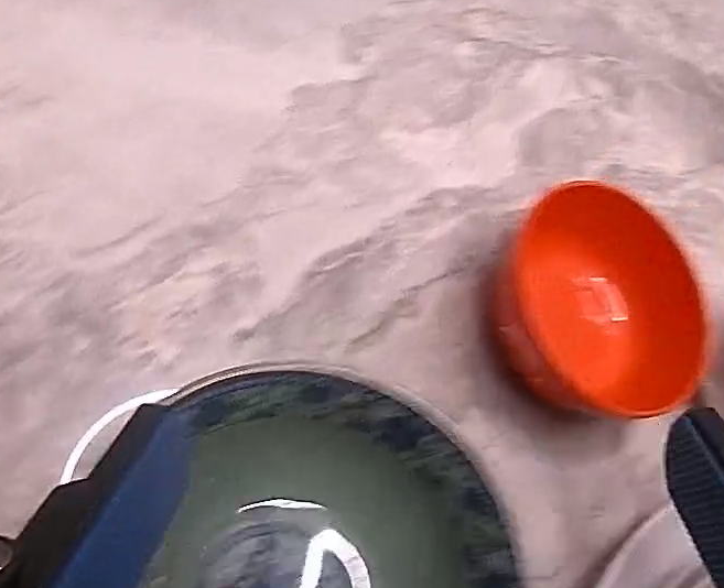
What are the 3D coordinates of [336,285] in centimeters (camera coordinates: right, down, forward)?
(-1.1, -0.3, 28.7)

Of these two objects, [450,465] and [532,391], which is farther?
[532,391]

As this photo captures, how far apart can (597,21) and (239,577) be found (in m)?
0.43

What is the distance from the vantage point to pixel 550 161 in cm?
36.4

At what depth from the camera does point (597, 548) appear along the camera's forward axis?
0.931ft

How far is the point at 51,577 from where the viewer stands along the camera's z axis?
7.5 centimetres

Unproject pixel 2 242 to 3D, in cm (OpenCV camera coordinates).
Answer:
(-14.1, -1.7, 23.8)

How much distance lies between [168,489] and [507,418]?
209mm

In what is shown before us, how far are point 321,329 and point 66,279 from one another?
10.4 centimetres

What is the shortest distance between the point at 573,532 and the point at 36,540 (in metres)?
0.26

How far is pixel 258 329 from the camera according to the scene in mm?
267

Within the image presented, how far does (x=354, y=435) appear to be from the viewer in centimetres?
22.8

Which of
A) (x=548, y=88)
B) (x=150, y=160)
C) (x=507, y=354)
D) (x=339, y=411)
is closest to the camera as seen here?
(x=339, y=411)

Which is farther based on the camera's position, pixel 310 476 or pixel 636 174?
pixel 636 174

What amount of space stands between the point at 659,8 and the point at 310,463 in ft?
1.56

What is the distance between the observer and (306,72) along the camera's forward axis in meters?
0.32

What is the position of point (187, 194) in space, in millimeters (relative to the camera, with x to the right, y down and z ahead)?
(-73, -41, 276)

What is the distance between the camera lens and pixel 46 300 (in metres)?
0.24

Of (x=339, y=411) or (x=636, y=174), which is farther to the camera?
(x=636, y=174)

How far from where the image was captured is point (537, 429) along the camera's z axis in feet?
0.97

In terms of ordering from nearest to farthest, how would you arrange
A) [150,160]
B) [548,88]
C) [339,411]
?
[339,411] → [150,160] → [548,88]

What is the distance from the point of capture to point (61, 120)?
265 mm

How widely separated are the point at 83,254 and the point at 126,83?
86mm
